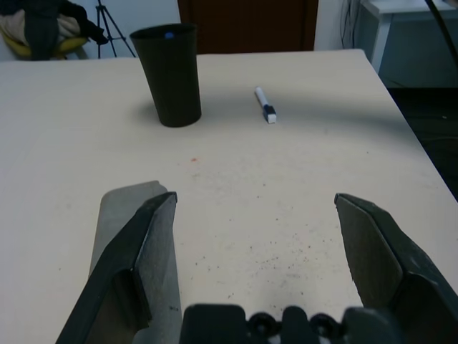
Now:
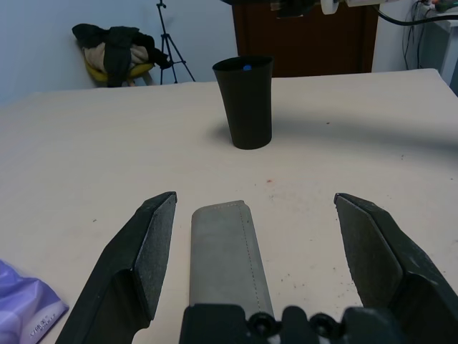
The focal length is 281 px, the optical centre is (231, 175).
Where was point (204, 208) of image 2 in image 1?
[114, 191]
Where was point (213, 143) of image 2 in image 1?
[139, 121]
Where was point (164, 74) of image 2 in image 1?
[101, 51]
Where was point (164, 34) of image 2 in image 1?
[100, 5]
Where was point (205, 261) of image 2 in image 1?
hidden
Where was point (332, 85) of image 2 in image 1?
[267, 62]
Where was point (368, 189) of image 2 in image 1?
[293, 165]
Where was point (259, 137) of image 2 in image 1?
[187, 114]
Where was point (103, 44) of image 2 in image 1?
[22, 11]
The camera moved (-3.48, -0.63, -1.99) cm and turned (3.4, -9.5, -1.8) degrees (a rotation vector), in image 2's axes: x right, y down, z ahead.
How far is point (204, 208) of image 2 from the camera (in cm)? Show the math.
Same point in image 1: (114, 191)
Lens distortion: small
Without the rotation = (114, 191) rotated by (-3.4, 9.5, 1.8) degrees = (165, 204)
Shift in x = 165 - 204 = -39 px
Pixels from centre = 165 - 231 = -66 px
Depth = (focal length * move right - pixels from centre * move ahead) / shift = (281 * (-3.48) - (-66) * (-1.99)) / (-39) = (-977.88 - 131.34) / (-39) = -1109.22 / (-39) = 28.4 cm
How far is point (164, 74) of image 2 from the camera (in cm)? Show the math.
Same point in image 1: (101, 51)
Lens distortion: small
Without the rotation = (101, 51) rotated by (-3.4, 9.5, 1.8) degrees = (160, 74)
Shift in x = 160 - 164 = -4 px, too small to triangulate
Depth ~ 226.0 cm
